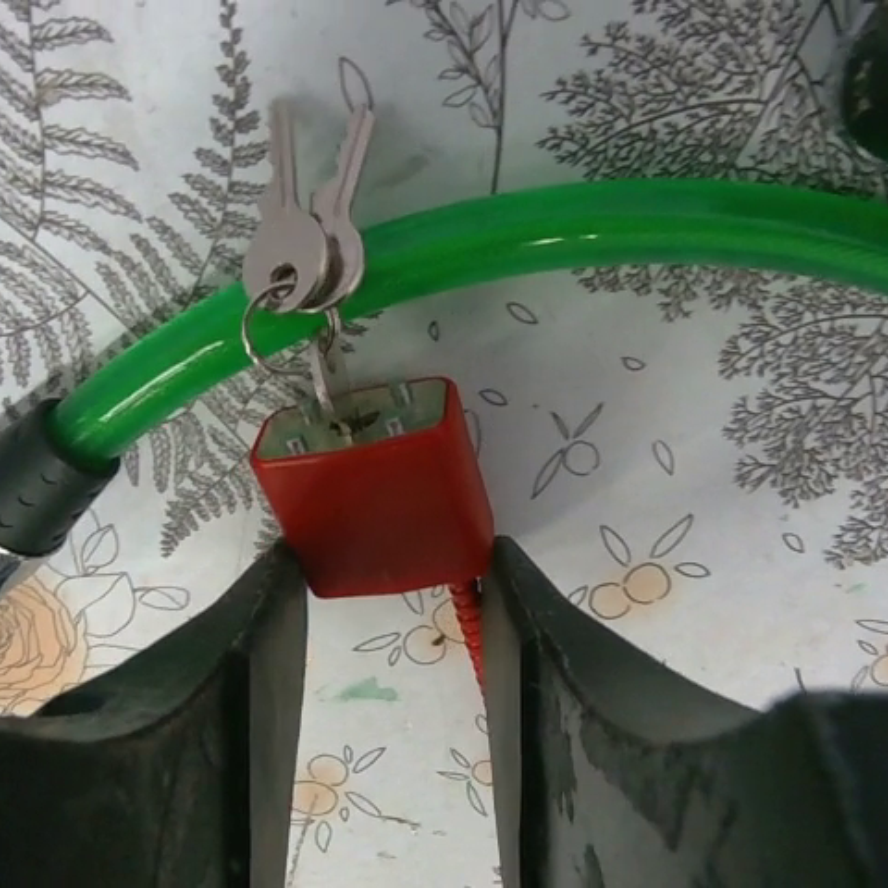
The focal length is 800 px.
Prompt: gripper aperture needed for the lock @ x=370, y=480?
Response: approximately 3.3 centimetres

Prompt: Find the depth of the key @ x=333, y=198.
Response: approximately 11.5 centimetres

